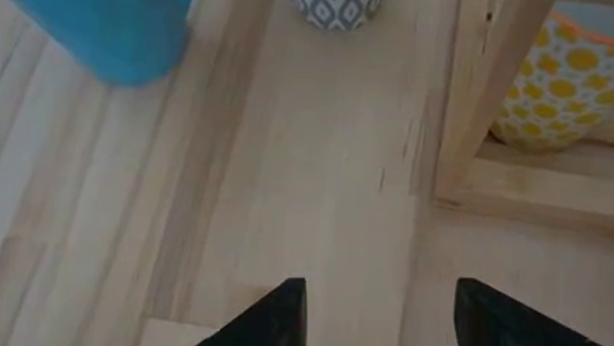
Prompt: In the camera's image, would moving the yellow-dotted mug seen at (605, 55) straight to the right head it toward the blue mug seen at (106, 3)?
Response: No.

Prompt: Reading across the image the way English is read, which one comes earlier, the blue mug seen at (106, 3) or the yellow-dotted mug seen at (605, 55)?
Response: The blue mug.

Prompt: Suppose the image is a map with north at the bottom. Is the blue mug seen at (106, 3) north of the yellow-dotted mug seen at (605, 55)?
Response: No.

